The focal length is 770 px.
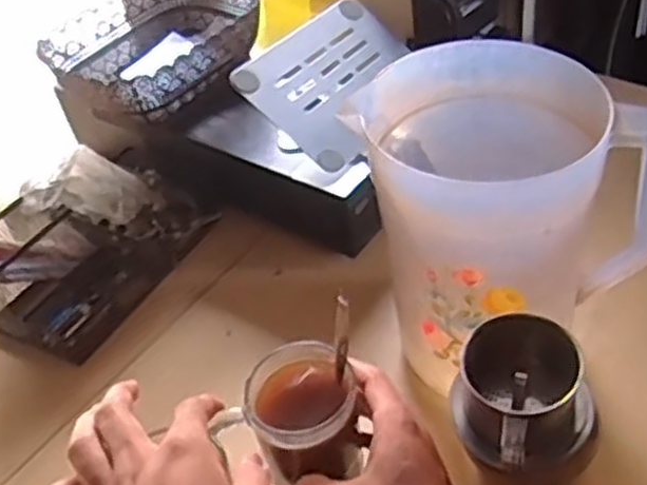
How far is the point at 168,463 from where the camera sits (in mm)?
428

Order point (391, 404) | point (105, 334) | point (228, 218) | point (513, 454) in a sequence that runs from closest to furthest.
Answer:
point (513, 454) → point (391, 404) → point (105, 334) → point (228, 218)

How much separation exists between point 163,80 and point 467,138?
11.30 inches

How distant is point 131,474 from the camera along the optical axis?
43.7 centimetres

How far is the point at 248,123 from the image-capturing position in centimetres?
78.5

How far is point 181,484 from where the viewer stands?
419 mm

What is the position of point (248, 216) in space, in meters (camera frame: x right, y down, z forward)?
(-0.069, -0.027, 0.778)

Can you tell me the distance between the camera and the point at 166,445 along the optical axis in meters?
0.44

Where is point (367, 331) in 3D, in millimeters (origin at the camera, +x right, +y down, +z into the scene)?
(44, 81, 722)

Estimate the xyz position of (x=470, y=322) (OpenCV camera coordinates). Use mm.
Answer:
(103, 55, 530)

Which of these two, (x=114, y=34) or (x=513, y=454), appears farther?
(x=114, y=34)

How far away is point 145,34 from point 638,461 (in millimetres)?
662

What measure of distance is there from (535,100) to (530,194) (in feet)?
0.42

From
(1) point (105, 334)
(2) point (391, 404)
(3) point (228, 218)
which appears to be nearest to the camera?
(2) point (391, 404)

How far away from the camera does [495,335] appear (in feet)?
1.60

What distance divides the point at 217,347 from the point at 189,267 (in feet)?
0.36

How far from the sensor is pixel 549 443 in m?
0.47

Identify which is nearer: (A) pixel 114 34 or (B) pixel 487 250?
(B) pixel 487 250

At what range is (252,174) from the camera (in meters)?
0.73

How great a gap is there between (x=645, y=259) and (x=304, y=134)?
314mm

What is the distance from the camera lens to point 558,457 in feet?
1.54
